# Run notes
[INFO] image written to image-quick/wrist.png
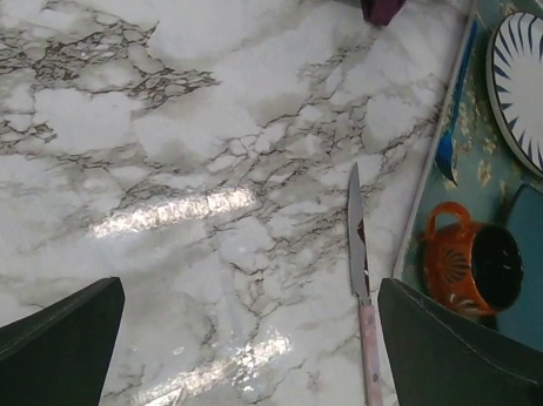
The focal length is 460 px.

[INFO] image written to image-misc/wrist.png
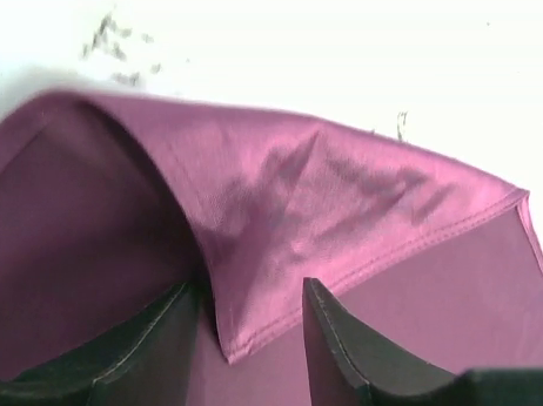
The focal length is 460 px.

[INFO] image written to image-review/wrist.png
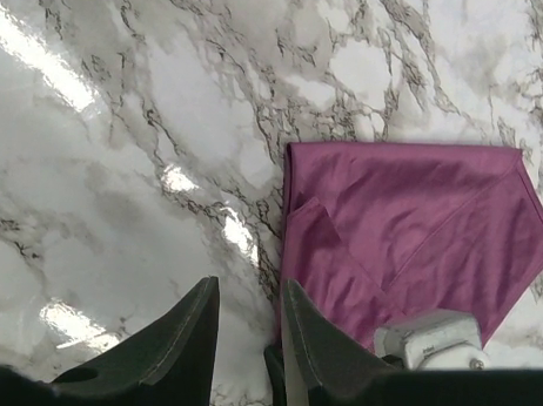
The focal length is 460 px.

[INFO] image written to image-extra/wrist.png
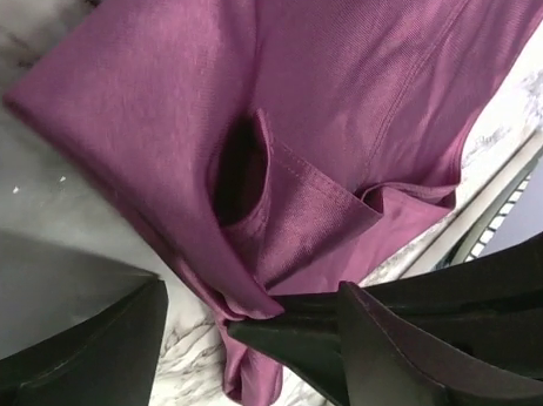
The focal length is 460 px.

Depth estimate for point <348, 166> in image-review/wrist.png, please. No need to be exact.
Point <348, 166> in image-review/wrist.png appears at a camera distance of 33 cm.
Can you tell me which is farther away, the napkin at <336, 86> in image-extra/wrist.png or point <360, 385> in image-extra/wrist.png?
Given the napkin at <336, 86> in image-extra/wrist.png and point <360, 385> in image-extra/wrist.png, the farther one from the lens is the napkin at <336, 86> in image-extra/wrist.png.
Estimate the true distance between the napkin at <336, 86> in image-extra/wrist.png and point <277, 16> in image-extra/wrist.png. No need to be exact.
Going straight from the napkin at <336, 86> in image-extra/wrist.png to point <277, 16> in image-extra/wrist.png covers 4 cm.
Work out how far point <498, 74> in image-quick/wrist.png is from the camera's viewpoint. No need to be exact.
The distance from the camera to point <498, 74> in image-quick/wrist.png is 51 cm.
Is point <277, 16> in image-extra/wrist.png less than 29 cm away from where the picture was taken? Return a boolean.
True
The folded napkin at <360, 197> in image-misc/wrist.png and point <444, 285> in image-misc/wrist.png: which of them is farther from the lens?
Out of the folded napkin at <360, 197> in image-misc/wrist.png and point <444, 285> in image-misc/wrist.png, the one further from the camera is point <444, 285> in image-misc/wrist.png.
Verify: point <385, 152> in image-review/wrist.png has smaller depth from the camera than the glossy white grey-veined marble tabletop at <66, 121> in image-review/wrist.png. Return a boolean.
False
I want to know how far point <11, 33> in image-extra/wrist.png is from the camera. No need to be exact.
The range from the camera to point <11, 33> in image-extra/wrist.png is 8 cm.
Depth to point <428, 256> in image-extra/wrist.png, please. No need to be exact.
In camera coordinates, point <428, 256> in image-extra/wrist.png has a depth of 49 cm.
